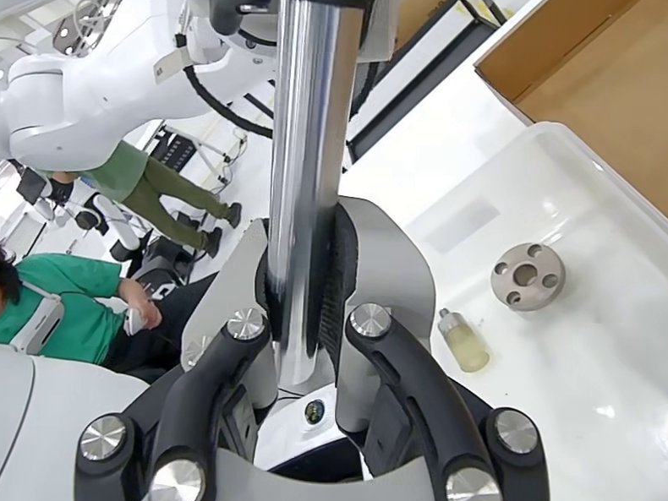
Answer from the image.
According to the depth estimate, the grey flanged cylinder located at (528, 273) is 31.5 centimetres from the camera.
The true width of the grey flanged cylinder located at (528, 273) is 5.5 centimetres.
